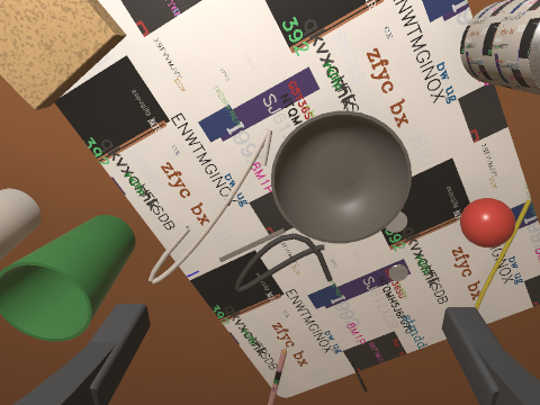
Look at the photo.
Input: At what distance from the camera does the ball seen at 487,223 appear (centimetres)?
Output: 33.4
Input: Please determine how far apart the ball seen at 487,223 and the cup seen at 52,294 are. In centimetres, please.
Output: 41.6
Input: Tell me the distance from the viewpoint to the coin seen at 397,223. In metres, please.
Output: 0.389
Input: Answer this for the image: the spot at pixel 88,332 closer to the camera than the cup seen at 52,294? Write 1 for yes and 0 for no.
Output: 0
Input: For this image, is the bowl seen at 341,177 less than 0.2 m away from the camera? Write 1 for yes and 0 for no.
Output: 0
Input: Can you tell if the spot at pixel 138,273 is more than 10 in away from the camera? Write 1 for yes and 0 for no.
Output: 1
